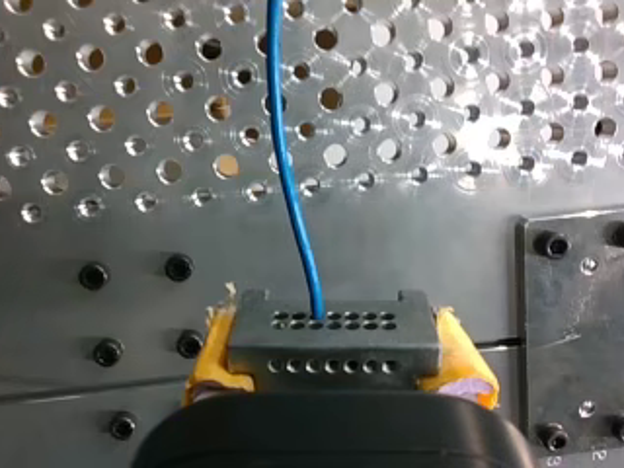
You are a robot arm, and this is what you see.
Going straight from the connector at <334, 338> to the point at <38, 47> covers 6.1 in.
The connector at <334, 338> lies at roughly 4.3 in from the camera.
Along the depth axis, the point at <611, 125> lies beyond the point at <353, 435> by 5.7 in.
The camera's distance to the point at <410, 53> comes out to 8.2 in.
